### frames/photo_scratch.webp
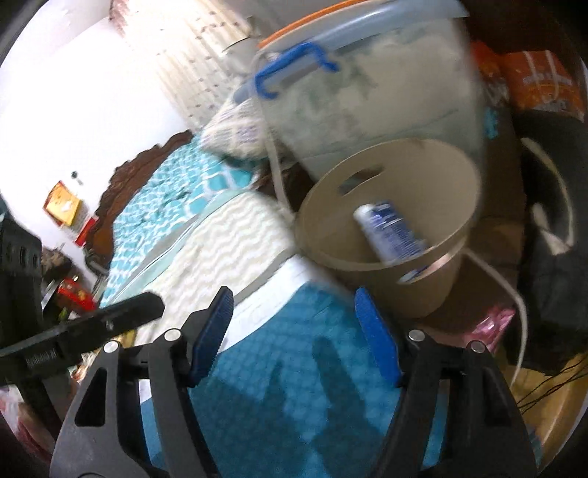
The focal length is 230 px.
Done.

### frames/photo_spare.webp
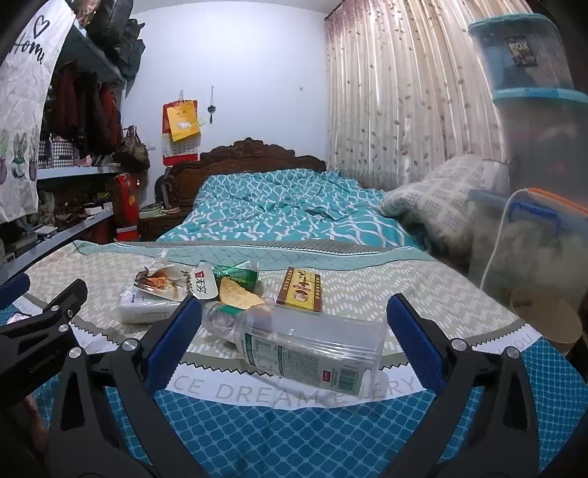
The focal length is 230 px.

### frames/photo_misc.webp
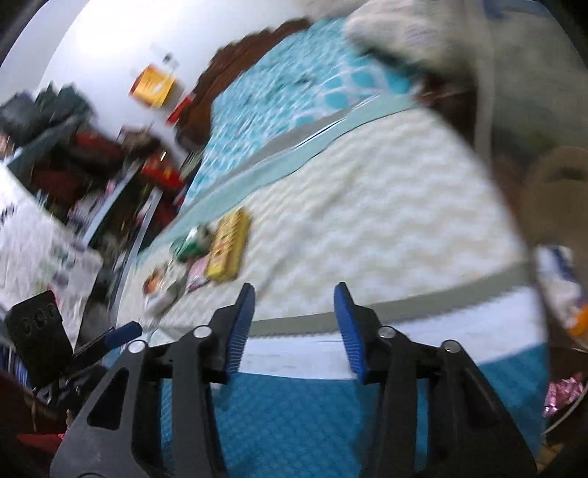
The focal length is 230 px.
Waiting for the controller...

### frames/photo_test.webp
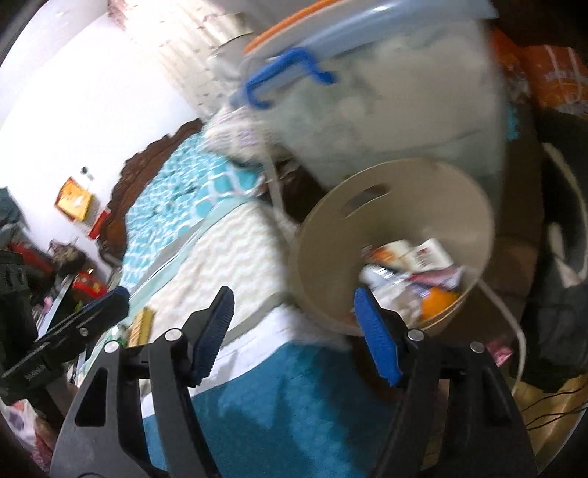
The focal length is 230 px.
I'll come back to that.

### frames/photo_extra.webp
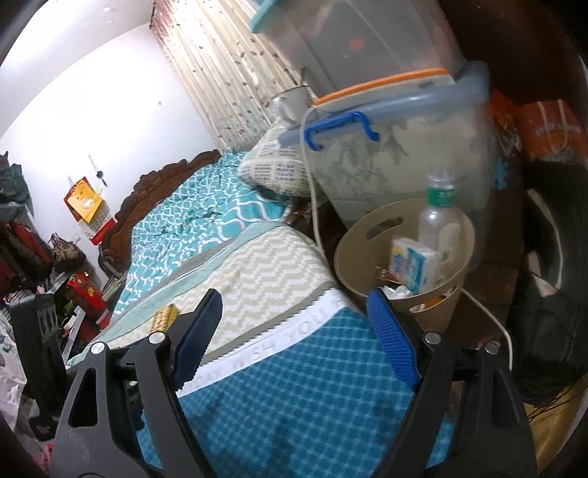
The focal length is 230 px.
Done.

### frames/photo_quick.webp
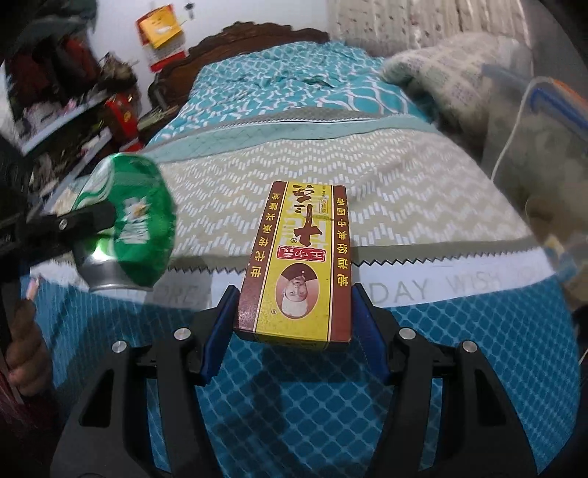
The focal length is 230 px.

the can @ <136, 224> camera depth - 12.8 centimeters
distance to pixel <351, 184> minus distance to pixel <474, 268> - 10.6 centimeters
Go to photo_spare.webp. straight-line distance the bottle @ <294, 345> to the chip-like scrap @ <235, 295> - 16.9 centimeters
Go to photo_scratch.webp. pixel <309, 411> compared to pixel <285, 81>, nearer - pixel <309, 411>
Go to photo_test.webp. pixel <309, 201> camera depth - 55.2 centimeters
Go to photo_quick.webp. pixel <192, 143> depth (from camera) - 45.1 centimeters
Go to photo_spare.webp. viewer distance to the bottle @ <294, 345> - 16.8 centimeters
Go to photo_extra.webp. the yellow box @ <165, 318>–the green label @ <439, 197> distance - 54.5 centimeters
